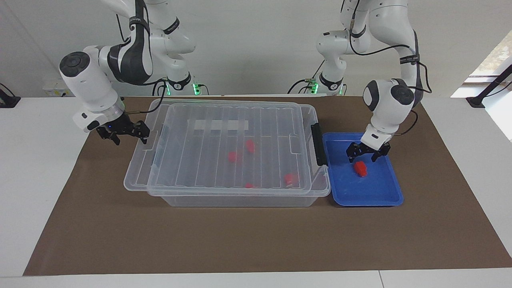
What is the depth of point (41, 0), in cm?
141.4
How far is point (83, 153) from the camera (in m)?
1.03
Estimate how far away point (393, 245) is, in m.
0.84
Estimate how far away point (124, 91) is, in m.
1.98
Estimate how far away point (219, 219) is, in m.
0.88
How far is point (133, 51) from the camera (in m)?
0.64
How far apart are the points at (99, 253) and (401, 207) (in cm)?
107.1
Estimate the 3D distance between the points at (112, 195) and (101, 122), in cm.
37.4
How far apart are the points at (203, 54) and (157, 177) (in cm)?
123.1
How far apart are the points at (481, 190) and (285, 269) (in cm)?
84.9
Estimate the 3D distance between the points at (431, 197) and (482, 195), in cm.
21.4
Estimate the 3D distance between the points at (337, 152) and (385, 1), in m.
0.56
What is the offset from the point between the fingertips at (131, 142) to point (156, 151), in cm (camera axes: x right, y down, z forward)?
9.3, 3.0, -1.7
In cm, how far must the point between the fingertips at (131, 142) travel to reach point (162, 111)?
16.0
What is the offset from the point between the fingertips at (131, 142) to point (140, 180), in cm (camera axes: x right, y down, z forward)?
7.4, 12.0, -9.1
